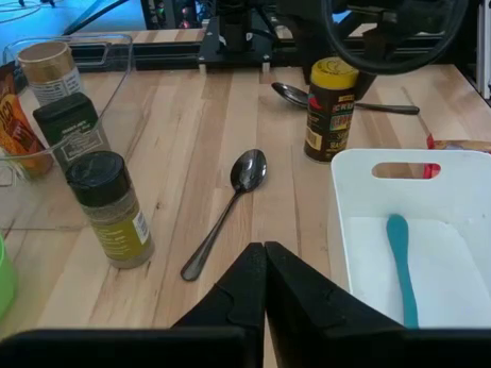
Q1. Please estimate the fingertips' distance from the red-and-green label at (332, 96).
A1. 28.2 cm.

